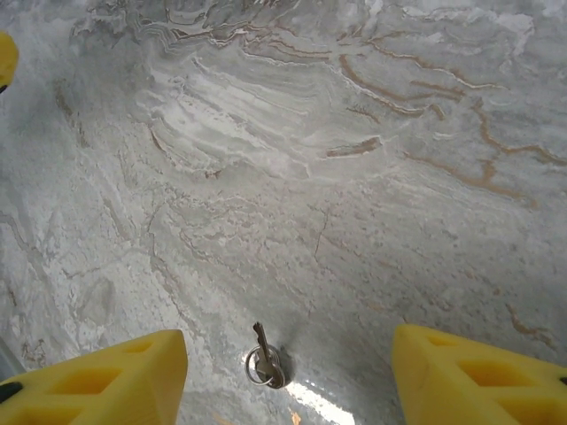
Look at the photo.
Q: Guess how far pixel (345, 298) is from the lens.
A: Pixel (345, 298) is at a depth of 13.5 centimeters.
Q: Guess how far pixel (215, 88) is from the lens.
A: Pixel (215, 88) is at a depth of 20.6 centimeters.
Q: Guess how far pixel (144, 258) is from the lens.
A: Pixel (144, 258) is at a depth of 20.4 centimeters.
